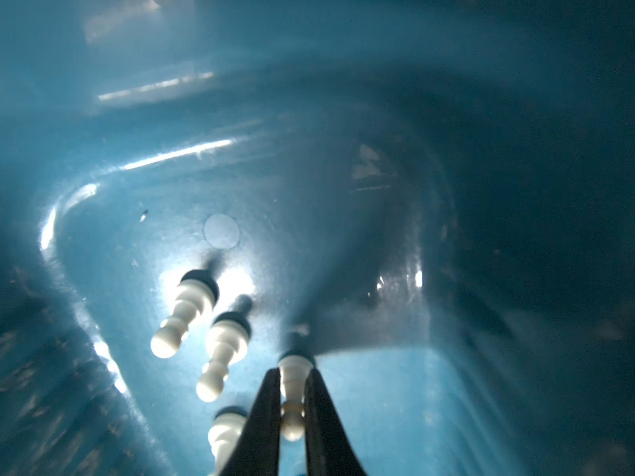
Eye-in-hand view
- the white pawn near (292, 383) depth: 3.8 in
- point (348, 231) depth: 3.3 in
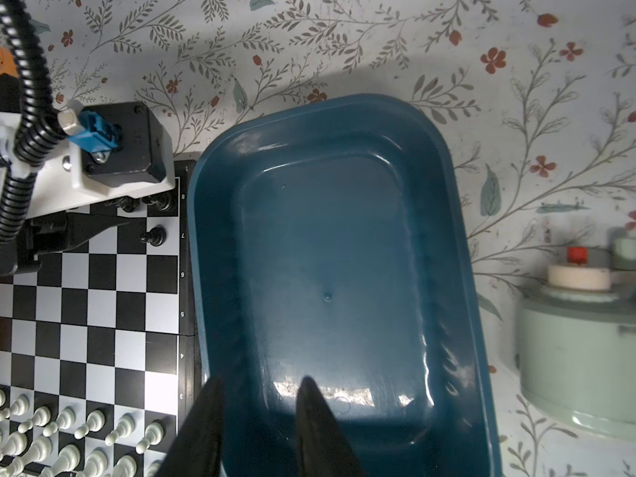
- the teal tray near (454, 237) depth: 7.3 in
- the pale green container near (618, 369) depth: 7.4 in
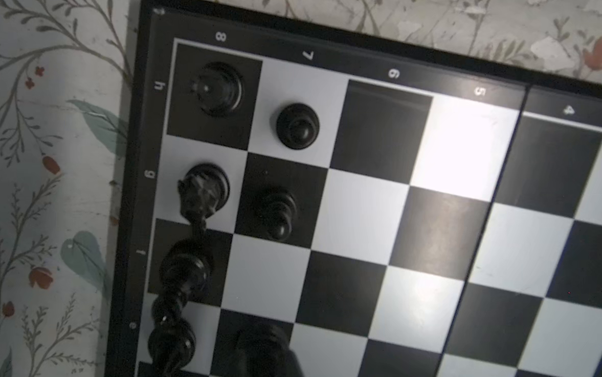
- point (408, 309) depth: 5.9 in
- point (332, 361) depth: 6.1 in
